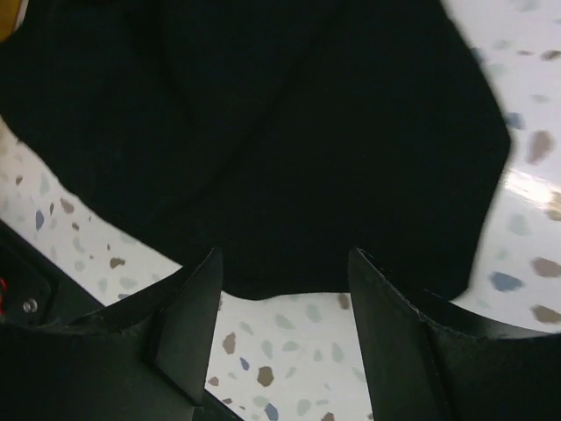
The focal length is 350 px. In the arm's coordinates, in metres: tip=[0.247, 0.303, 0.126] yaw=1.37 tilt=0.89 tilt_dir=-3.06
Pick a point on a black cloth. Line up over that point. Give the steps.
Black cloth: pixel (285, 133)
Going straight down, the gripper lands at: (335, 234)
Offset right in the image ≈ -0.038 m
Offset up in the image ≈ 0.076 m
Image right, in the arm's axes = (cos(yaw), sin(yaw)) = (cos(1.37), sin(1.37)) = (0.199, 0.980)
Image up, in the arm's axes = (-sin(yaw), cos(yaw)) = (-0.980, 0.199)
Move = offset right × image right + offset up × image up = -0.038 × (0.199, 0.980) + 0.076 × (-0.980, 0.199) = (-0.082, -0.022) m
Goal = tip + move = (0.247, 0.303) + (-0.082, -0.022) = (0.165, 0.281) m
Length of the move = √((-0.082)² + (-0.022)²) = 0.085 m
Already lined up (within 0.02 m)? 0.085 ≥ 0.02, so no
